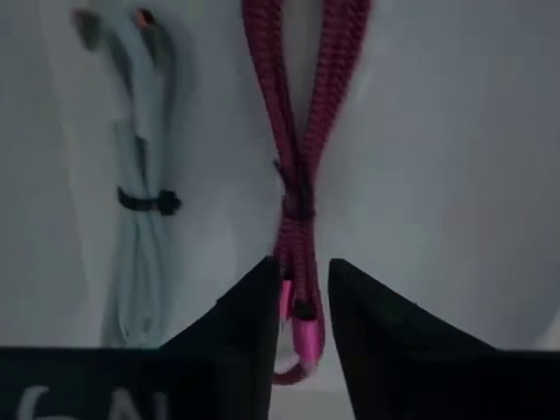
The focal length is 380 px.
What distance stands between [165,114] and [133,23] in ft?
0.071

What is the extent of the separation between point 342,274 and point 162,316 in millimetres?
70

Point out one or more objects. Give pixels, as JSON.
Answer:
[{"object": "silver-grey cable", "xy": [139, 222]}, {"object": "maroon cable", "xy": [301, 139]}]

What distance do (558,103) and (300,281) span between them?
0.310 ft

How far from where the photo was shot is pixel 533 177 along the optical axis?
0.411 ft

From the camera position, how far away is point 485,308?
0.498ft

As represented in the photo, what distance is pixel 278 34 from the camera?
89 mm

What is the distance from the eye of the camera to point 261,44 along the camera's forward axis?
0.290 feet

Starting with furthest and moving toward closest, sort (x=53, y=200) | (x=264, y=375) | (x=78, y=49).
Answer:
(x=53, y=200)
(x=78, y=49)
(x=264, y=375)

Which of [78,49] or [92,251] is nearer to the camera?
[78,49]

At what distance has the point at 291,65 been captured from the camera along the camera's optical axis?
0.095 meters

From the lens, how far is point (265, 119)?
0.106 metres

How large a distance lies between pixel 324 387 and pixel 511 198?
0.109 m

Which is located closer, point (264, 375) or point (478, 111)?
point (264, 375)

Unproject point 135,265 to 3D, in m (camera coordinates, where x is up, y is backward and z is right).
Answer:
(-0.018, -0.119, -0.046)

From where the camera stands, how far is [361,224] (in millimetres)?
129

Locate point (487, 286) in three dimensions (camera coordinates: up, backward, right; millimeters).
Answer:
(-30, -146, 80)

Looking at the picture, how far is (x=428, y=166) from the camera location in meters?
0.120
